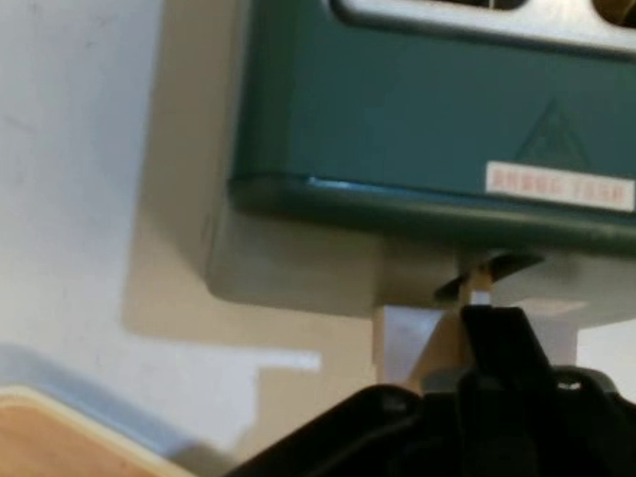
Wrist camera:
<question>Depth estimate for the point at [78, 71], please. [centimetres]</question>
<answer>The point at [78, 71] sits about 32.2 centimetres away.</answer>
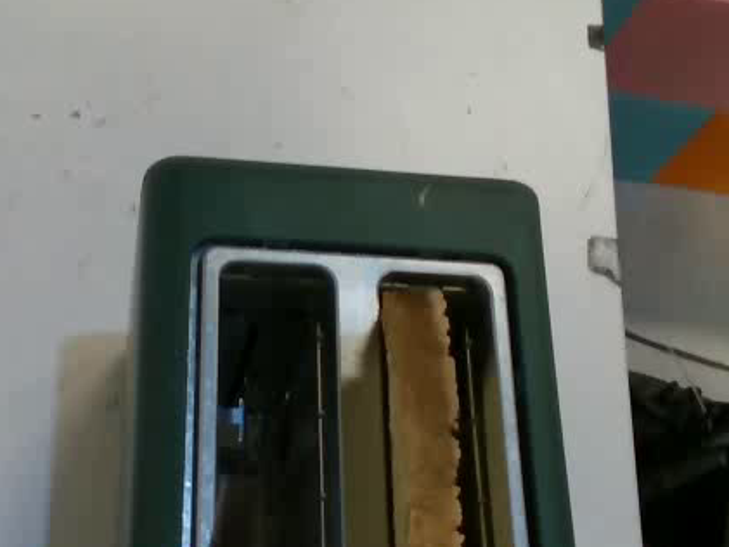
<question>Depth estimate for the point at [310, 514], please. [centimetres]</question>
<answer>The point at [310, 514] sits about 31.4 centimetres away.</answer>
